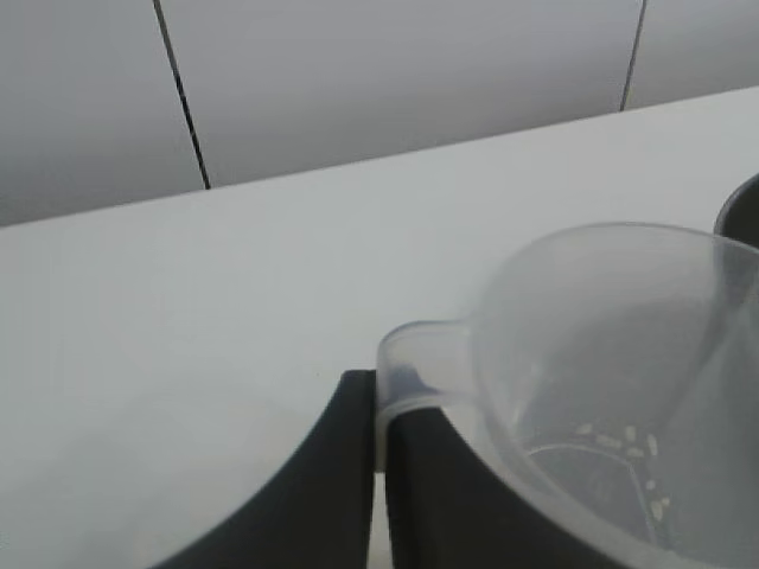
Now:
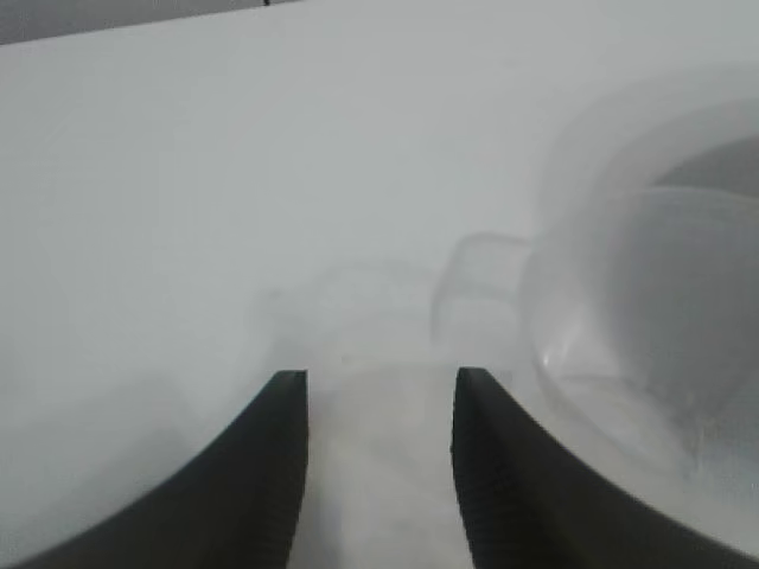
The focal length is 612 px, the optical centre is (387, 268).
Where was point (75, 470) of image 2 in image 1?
out of view
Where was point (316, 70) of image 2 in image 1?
[244, 268]
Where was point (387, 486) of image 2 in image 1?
out of view
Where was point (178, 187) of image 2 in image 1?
[115, 397]
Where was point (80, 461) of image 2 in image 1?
out of view
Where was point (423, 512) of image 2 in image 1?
out of view
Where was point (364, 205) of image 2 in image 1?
[289, 404]
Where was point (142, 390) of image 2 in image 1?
out of view
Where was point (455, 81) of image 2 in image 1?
[368, 274]
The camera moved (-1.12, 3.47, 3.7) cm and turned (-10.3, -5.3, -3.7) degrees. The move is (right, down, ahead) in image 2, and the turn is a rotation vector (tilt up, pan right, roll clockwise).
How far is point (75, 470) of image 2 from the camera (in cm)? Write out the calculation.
In image 1: out of view, so can't triangulate
Estimated depth ~ 18.3 cm
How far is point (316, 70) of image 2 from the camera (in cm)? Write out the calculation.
In image 1: (244, 268)
Lens distortion: small
With the camera's turn undone = (244, 268) rotated by (10.3, 5.3, 3.7) degrees = (305, 150)
Shift in y = 150 - 70 = 80 px
Pixels from centre = 150 - 268 = -118 px
Depth = (focal length * move down - pixels from centre * move ahead) / shift = (612 * 3.47 - (-118) * 3.7) / 80 = (2123.64 - (-436.6)) / 80 = 2560.24 / 80 = 32.0 cm
